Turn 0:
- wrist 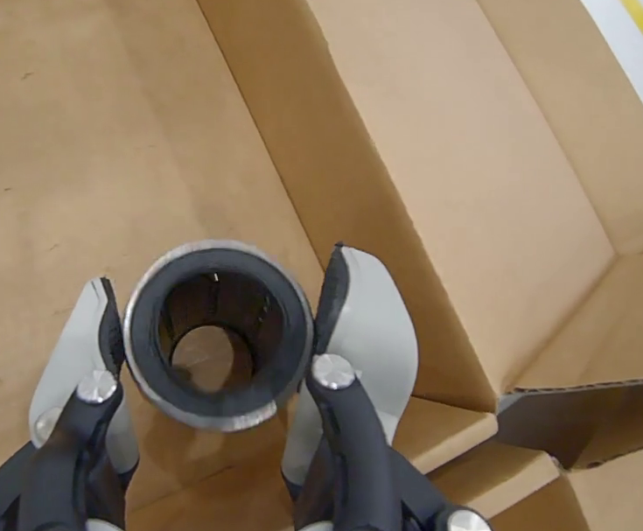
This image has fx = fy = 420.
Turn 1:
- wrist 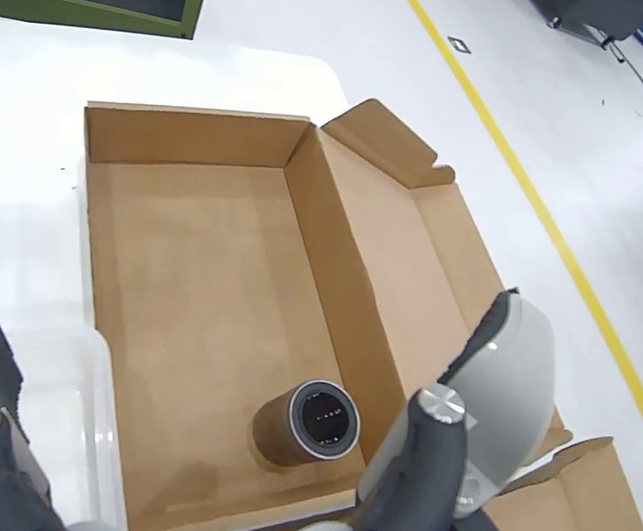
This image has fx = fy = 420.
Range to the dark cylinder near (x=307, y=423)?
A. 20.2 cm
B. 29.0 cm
B
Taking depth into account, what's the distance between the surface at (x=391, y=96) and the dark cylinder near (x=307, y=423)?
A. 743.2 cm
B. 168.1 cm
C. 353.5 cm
B
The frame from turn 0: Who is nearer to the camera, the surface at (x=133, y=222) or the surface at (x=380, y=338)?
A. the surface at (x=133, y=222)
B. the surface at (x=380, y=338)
B
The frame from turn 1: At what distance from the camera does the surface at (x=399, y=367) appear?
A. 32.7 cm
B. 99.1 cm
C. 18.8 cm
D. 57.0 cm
A
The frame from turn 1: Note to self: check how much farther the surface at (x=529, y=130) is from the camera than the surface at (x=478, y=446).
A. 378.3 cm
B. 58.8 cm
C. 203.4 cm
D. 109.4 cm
C
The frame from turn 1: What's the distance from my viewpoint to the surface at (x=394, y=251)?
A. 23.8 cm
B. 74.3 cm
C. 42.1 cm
C
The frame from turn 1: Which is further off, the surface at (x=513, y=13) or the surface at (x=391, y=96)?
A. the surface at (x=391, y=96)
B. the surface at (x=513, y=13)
B
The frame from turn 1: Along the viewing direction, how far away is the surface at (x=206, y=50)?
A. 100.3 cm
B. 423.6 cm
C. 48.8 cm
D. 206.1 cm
C
